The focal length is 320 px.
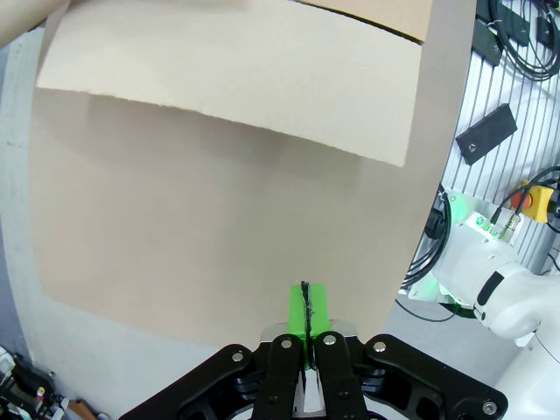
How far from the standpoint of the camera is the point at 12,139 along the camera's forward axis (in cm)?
120.9

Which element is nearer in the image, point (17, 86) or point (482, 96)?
point (482, 96)

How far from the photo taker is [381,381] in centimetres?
9.6

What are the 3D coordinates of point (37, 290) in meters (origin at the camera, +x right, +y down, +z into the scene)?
(-1.456, 0.468, 1.483)

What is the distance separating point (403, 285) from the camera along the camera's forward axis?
1.866 feet

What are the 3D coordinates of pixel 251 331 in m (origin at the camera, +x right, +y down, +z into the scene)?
(-0.041, 0.183, 0.471)

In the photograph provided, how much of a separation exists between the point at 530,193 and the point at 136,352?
1919mm

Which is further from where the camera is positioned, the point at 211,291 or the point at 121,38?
the point at 211,291

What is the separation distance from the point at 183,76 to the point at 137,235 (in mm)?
264

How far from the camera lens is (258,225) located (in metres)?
0.415

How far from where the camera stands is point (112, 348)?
1.585 m

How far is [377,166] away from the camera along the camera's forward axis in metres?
0.393

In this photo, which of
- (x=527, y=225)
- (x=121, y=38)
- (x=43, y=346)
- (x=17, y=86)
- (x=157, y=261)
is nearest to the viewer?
(x=121, y=38)

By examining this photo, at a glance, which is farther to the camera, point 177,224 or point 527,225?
point 527,225

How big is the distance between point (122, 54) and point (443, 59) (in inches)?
14.87

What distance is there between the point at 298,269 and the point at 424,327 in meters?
1.092

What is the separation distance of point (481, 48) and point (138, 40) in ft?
1.902

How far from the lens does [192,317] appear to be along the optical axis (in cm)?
46.3

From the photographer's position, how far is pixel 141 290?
0.448 metres

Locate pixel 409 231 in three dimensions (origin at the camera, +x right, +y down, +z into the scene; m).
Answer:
(0.187, 0.025, 0.423)

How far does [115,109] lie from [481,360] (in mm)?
1884

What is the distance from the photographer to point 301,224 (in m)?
0.416

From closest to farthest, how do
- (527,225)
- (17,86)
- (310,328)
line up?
(310,328)
(527,225)
(17,86)
